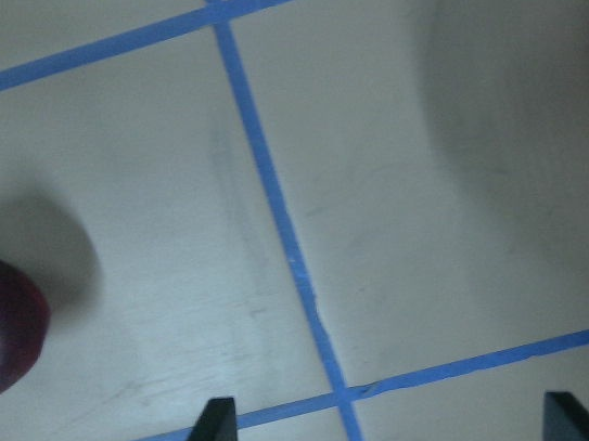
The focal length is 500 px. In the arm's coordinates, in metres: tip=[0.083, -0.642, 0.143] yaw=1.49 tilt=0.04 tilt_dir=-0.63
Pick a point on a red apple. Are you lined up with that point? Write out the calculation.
Red apple: at (25, 313)
Where the gripper would land: (375, 285)
Offset right in the image: about -0.197 m
Offset up in the image: about -0.007 m
Image right, in the arm's axes = (cos(yaw), sin(yaw)) = (cos(1.49), sin(1.49)) = (0.081, 0.997)
Image up, in the arm's axes = (-sin(yaw), cos(yaw)) = (-0.997, 0.081)
Move = offset right * image right + offset up * image up = -0.197 * (0.081, 0.997) + (-0.007) * (-0.997, 0.081) = (-0.009, -0.197) m
New position = tip + move = (0.083, -0.642) + (-0.009, -0.197) = (0.074, -0.839) m
Distance to move = sqrt((-0.009)^2 + (-0.197)^2) = 0.197 m
Lined up (within 0.02 m)? 0.197 >= 0.02, so no
